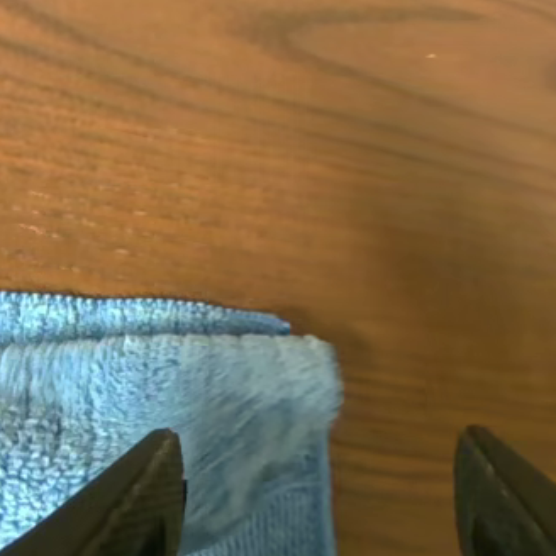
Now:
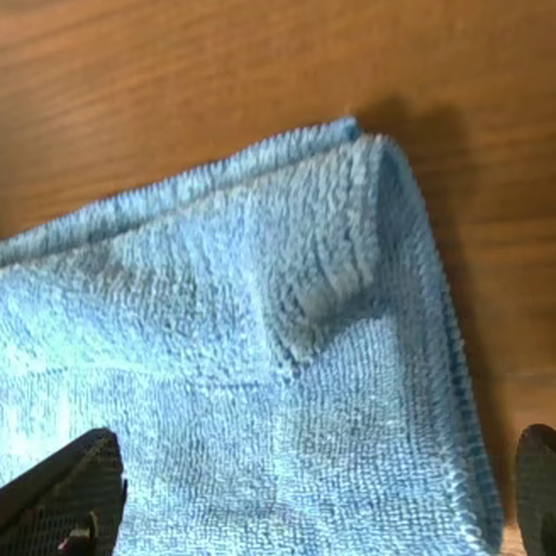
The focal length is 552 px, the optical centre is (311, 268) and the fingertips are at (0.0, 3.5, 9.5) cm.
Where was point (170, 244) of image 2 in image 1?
[30, 379]
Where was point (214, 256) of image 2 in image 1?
[104, 400]
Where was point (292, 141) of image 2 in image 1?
[196, 312]
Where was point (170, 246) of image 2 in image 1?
[29, 381]
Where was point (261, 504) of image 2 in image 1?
out of view
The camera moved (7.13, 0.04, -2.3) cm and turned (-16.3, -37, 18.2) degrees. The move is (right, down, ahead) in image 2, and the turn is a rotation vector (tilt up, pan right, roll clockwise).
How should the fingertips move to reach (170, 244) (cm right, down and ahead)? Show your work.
Match in image 1: (30, 379)
Lens distortion: small
Corrected for the turn = (30, 379) rotated by (16.3, 37, -18.2) degrees = (426, 234)
Disparity in x = 426 - 170 = 256 px
Pixels from centre = 426 - 311 = 115 px
Depth = (focal length * move right - pixels from centre * move ahead) / disparity = (552 * 7.13 - 115 * (-2.3)) / 256 = (3935.76 - (-264.5)) / 256 = 4200.26 / 256 = 16.4 cm
Right of the camera = (x - centre x) * depth / focal length = (170 - 311) * 16.4 / 552 = -4.2 cm
Down from the camera = (y - centre y) * depth / focal length = (244 - 268) * 16.4 / 552 = -0.7 cm
Offset = (right, down, depth) - fingertips = (-4.2, -0.7, 16.4) - (0.0, 3.5, 9.5) = (-4.2, -4.2, 6.9) cm
Would the fingertips close on that exact spot? no
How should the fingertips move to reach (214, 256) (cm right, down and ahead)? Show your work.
Match in image 1: (104, 400)
Lens distortion: small
Corrected for the turn = (104, 400) rotated by (16.3, 37, -18.2) degrees = (496, 235)
Disparity in x = 496 - 214 = 282 px
Pixels from centre = 496 - 311 = 185 px
Depth = (focal length * move right - pixels from centre * move ahead) / disparity = (552 * 7.13 - 185 * (-2.3)) / 282 = (3935.76 - (-425.5)) / 282 = 4361.26 / 282 = 15.5 cm
Right of the camera = (x - centre x) * depth / focal length = (214 - 311) * 15.5 / 552 = -2.7 cm
Down from the camera = (y - centre y) * depth / focal length = (256 - 268) * 15.5 / 552 = -0.3 cm
Offset = (right, down, depth) - fingertips = (-2.7, -0.3, 15.5) - (0.0, 3.5, 9.5) = (-2.7, -3.8, 6.0) cm
Would the fingertips close on that exact spot? no
